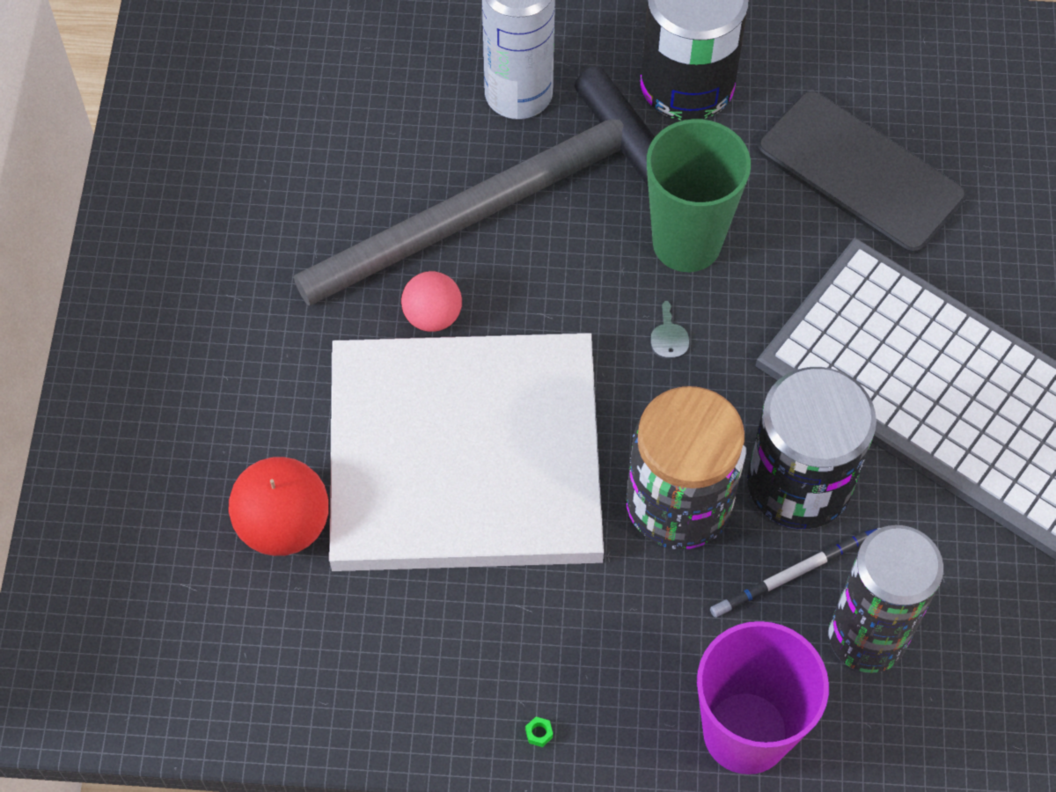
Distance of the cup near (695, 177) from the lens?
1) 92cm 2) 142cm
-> 2
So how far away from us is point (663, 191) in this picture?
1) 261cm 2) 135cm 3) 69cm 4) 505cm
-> 2
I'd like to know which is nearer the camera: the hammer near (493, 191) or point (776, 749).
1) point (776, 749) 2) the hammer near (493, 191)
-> 1
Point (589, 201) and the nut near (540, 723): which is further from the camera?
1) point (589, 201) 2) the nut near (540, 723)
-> 1
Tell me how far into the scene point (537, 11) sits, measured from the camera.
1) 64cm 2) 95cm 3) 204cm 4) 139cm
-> 4
